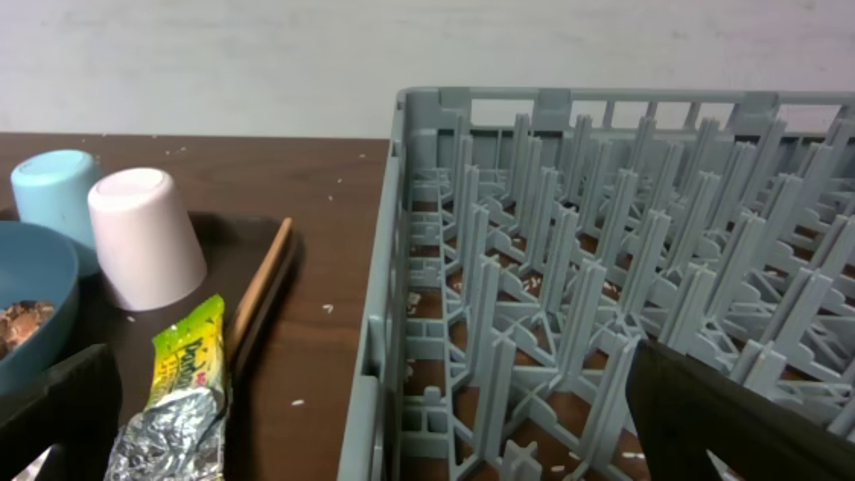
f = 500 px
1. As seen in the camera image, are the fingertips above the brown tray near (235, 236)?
no
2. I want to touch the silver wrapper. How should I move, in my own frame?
10.1 centimeters to the left / 13.2 centimeters down / 9.8 centimeters forward
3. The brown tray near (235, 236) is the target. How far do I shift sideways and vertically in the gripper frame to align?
12.6 centimeters to the left / 13.3 centimeters down
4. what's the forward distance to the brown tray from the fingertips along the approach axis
30.8 centimeters
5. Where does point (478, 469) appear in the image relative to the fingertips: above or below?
below
